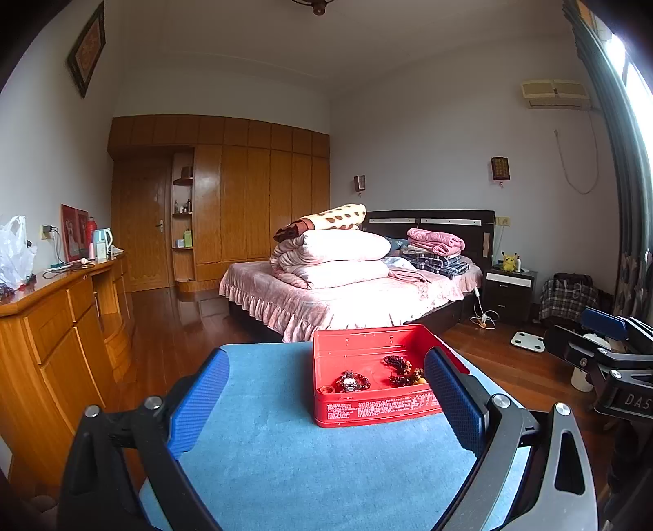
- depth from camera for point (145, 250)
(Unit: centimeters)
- 306 cm or so.
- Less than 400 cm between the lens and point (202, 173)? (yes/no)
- yes
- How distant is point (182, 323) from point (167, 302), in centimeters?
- About 89 cm apart.
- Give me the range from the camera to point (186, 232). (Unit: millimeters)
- Looks like 3094 mm.
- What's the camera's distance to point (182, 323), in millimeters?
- About 2079 mm.
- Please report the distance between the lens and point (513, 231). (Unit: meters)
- Estimated at 1.99 m.
